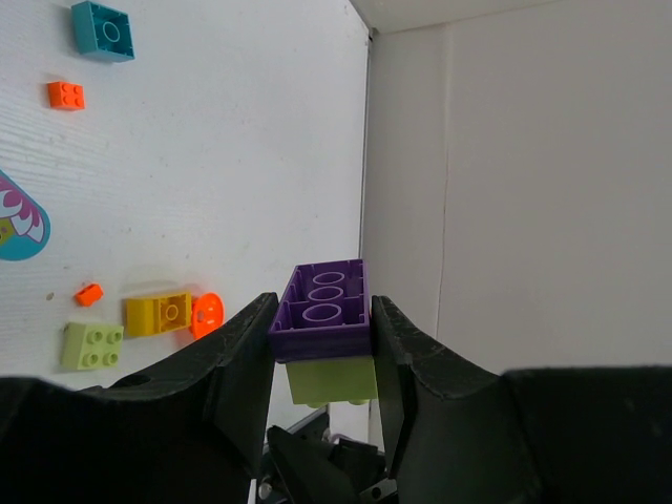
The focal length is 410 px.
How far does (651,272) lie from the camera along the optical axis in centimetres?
67.3

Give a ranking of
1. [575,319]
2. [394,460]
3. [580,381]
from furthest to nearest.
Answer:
[575,319]
[394,460]
[580,381]

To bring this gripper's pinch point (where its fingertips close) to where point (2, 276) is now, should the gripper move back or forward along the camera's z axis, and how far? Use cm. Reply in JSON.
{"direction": "forward", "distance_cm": 10.7}

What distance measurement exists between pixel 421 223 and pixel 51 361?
671mm

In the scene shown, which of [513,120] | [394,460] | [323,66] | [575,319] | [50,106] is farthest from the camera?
[513,120]

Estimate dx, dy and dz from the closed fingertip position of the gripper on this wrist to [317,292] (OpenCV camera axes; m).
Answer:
(-0.002, -0.003, 0.005)

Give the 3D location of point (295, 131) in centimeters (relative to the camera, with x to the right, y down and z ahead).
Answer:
(-6.0, -17.4, 56.7)

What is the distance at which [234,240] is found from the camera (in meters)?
0.460

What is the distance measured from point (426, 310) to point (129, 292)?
23.60 inches

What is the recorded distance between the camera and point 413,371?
0.077 meters

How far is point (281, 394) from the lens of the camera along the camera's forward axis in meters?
0.563

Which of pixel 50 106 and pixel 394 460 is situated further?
pixel 50 106

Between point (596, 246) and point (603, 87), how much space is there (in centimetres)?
27.5

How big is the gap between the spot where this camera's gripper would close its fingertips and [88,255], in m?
0.242

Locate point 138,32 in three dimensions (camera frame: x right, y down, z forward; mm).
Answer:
(-166, -187, 336)

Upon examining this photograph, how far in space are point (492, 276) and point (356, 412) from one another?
37.4cm

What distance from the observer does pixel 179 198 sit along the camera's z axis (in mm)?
384

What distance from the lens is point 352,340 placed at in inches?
5.00

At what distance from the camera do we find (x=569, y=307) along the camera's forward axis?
719 millimetres

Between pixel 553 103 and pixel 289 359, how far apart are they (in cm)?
79.2

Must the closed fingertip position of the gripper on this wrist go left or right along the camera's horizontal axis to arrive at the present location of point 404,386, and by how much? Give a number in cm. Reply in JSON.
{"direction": "right", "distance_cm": 1.7}

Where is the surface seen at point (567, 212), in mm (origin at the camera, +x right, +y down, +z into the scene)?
(405, -80, 723)

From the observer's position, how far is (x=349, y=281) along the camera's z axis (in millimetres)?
169

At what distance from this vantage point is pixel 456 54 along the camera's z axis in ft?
2.655

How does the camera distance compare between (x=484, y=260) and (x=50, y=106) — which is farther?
(x=484, y=260)

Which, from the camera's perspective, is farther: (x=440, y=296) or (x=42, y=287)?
(x=440, y=296)

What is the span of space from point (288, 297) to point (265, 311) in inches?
1.04
